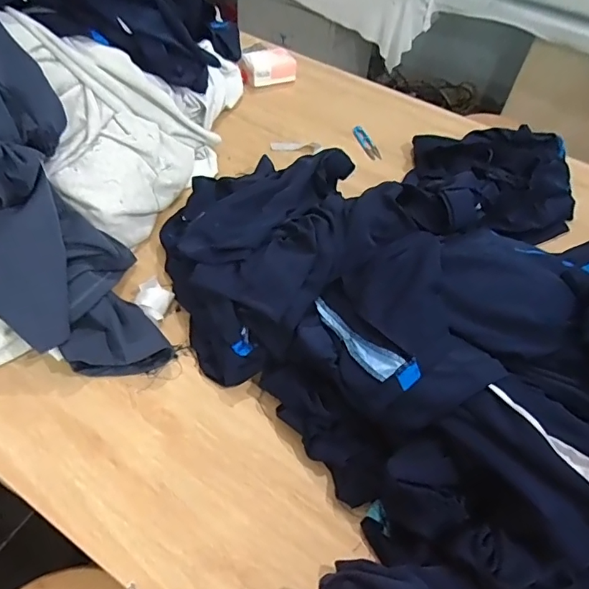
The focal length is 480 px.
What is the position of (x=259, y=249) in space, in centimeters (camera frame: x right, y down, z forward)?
(-5.2, -6.8, 71.2)

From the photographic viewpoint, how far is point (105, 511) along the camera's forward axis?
0.56 m

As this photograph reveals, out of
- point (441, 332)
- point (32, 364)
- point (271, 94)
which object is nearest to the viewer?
point (441, 332)

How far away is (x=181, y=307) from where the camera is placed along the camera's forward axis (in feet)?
2.46

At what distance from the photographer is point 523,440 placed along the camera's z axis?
1.663 ft

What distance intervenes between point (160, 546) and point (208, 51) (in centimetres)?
94.9

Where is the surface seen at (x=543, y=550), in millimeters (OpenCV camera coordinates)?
(256, 263, 490)

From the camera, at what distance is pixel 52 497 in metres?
0.56

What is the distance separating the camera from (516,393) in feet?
1.78

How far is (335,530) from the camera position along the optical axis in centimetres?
56.7

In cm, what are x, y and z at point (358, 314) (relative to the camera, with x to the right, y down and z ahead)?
(8.3, 2.6, 61.8)

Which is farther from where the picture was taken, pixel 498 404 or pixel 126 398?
pixel 126 398

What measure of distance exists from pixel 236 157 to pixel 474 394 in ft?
2.31

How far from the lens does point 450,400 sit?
0.54m

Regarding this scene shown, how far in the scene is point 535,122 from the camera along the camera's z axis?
6.924ft

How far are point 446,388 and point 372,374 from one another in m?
0.09

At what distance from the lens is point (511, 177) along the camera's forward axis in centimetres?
99.4

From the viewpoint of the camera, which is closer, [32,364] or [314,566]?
[314,566]

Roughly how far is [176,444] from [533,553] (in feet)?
1.40

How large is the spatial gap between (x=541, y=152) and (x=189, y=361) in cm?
87.5

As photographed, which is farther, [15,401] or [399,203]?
[399,203]

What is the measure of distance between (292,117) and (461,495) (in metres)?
0.92

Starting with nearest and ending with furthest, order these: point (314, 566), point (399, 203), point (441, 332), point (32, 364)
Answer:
point (314, 566) < point (441, 332) < point (32, 364) < point (399, 203)
